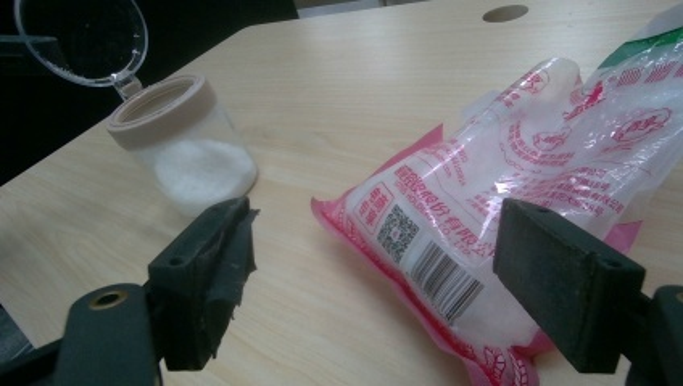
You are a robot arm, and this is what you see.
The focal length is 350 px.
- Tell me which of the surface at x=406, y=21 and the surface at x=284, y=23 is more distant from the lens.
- the surface at x=284, y=23
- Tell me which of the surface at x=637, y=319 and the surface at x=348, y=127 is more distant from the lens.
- the surface at x=348, y=127
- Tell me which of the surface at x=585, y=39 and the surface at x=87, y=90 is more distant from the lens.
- the surface at x=87, y=90
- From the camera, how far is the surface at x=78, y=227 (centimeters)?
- about 34.6cm
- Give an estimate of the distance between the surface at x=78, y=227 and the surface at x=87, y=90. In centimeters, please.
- about 99.8cm
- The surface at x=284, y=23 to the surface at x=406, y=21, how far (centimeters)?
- about 28.1cm
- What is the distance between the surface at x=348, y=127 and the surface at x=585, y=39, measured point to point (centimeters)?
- about 23.2cm
